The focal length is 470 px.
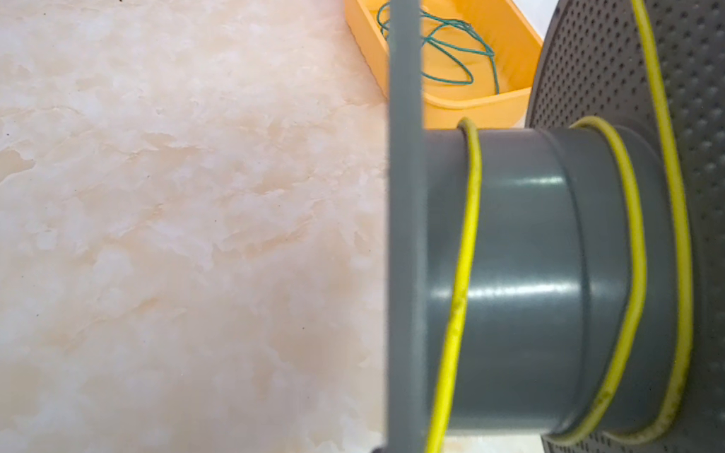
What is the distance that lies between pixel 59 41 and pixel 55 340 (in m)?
0.289

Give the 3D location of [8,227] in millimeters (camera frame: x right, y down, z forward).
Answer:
(-259, 0, 375)

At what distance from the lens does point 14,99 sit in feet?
1.429

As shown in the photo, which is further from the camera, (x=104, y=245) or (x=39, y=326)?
(x=104, y=245)

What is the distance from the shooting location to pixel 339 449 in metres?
0.317

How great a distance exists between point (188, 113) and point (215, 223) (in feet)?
0.387

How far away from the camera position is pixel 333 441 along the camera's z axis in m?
0.319

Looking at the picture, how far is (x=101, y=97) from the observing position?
44.7 centimetres

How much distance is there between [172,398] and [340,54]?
0.349 m

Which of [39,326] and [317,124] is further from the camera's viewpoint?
[317,124]

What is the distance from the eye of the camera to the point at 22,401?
31.7 cm

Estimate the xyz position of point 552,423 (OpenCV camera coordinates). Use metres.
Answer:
(0.046, 0.044, 0.112)

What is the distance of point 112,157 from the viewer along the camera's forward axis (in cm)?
41.5

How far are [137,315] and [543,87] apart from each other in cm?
30.8

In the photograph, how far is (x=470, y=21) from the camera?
1.788 ft

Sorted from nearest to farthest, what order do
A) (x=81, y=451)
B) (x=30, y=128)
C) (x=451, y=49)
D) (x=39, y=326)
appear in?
1. (x=81, y=451)
2. (x=39, y=326)
3. (x=30, y=128)
4. (x=451, y=49)

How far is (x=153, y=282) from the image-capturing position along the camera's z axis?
1.193ft

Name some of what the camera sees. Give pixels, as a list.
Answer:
- yellow cable (639, 252)
